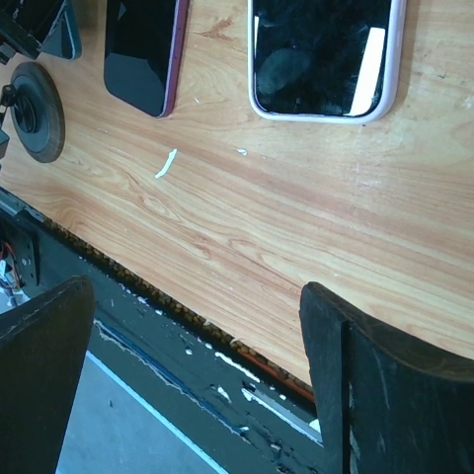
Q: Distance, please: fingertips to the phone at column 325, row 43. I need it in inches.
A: 5.1
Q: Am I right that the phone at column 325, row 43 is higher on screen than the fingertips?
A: yes
